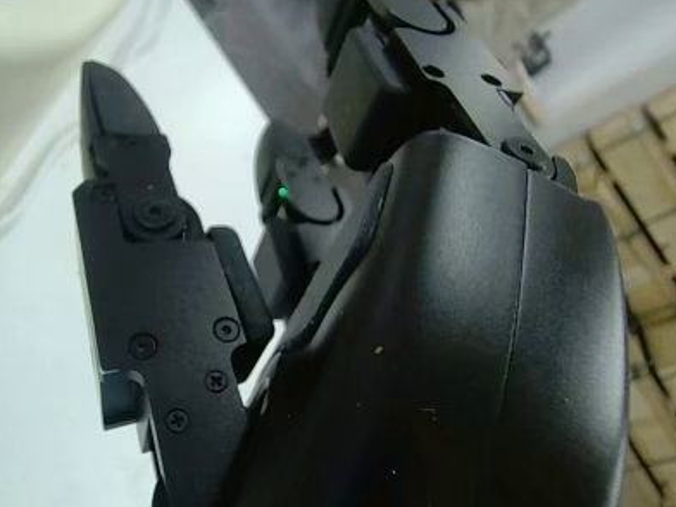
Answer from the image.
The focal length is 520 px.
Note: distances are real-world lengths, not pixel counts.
Distance from the spot at pixel (195, 176) to the spot at pixel (194, 419)? Around 0.364 m.
Does the camera see the spot at pixel (57, 371) from a shorter distance than the spot at pixel (499, 333)? Return a boolean. False
Is the spot at pixel (588, 156) nearer to the point the photo was taken from than the spot at pixel (194, 419)? Return a boolean. False
I want to know how far the spot at pixel (149, 380) is from the camera. Roughly 0.067 m from the viewpoint.
Is the spot at pixel (195, 176) farther from the camera than the spot at pixel (45, 331), or is it the other way around? The spot at pixel (195, 176) is deeper.
How far off is the spot at pixel (45, 331) from the spot at pixel (57, 371)? Somewhere around 0.021 m.
what's the real distance the spot at pixel (499, 333) to the spot at pixel (149, 380) Best guess: 0.044 m.
